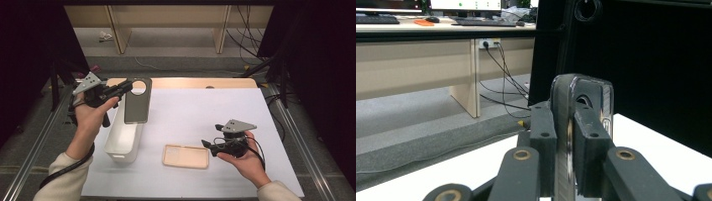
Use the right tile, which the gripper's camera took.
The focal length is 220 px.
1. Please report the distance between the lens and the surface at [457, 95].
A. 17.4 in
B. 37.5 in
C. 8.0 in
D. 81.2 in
D
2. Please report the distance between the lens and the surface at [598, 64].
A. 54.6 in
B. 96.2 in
A
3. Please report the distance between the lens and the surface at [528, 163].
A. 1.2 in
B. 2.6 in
B
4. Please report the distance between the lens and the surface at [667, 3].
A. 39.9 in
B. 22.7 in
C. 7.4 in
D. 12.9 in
A
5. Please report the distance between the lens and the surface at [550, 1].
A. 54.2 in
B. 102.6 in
A
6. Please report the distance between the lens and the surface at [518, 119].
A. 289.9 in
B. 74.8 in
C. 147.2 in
B
